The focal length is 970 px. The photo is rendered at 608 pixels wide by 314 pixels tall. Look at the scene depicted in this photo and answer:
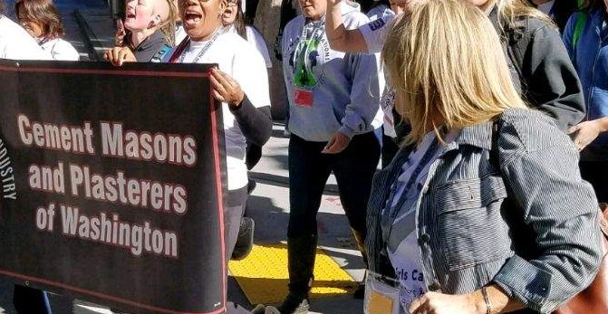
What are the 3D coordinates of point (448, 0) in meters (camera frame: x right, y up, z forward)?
(0.33, 0.35, 2.17)

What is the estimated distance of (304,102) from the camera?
4.85 m

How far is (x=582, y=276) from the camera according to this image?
198 centimetres

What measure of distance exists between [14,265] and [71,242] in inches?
13.9

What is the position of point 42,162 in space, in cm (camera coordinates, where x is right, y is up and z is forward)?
(-104, -2, 396)

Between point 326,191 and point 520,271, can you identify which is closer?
point 520,271

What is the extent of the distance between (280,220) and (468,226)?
5.16m

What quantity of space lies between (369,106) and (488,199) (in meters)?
2.64

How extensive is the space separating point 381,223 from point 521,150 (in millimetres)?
429

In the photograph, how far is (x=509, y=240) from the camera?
205 cm

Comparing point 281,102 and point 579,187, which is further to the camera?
point 281,102

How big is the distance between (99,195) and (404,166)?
1.83 meters

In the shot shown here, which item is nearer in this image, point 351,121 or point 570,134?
point 570,134

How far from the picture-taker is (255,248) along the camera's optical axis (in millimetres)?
6453

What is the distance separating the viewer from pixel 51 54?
5.38 m

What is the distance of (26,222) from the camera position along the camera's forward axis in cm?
406

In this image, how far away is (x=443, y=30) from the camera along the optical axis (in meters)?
2.08

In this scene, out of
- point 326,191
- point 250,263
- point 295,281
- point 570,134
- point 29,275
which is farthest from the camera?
point 326,191

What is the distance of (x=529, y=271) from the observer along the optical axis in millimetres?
1988

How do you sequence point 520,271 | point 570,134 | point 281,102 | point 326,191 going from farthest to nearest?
point 281,102 → point 326,191 → point 570,134 → point 520,271

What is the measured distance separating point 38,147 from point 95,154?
1.05 feet

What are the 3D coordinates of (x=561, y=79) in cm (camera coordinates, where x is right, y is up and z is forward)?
(85, 26, 313)

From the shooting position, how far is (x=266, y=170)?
343 inches
